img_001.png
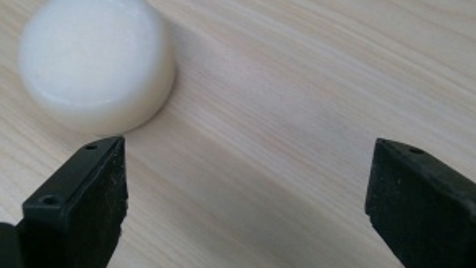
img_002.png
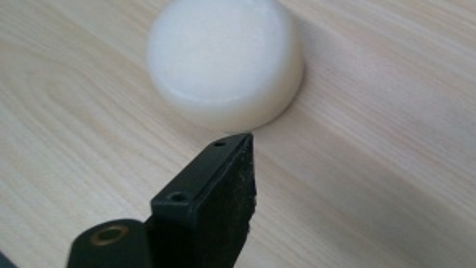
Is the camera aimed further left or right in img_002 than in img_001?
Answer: left
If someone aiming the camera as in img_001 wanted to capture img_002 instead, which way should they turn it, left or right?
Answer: left
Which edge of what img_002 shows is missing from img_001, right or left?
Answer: left
